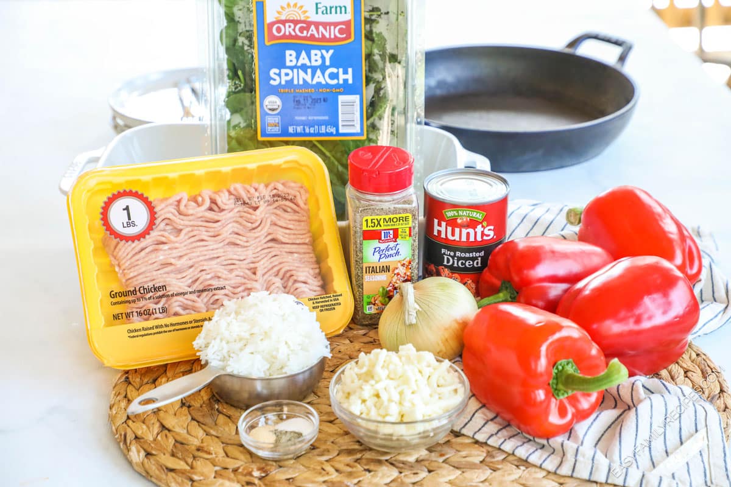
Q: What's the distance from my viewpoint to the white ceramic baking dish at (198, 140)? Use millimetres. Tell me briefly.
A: About 1201mm.
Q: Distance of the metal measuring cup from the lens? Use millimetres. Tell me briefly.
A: The metal measuring cup sits about 909mm away.
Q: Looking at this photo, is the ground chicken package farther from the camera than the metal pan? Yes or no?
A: No
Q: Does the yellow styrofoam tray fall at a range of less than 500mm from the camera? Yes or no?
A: No
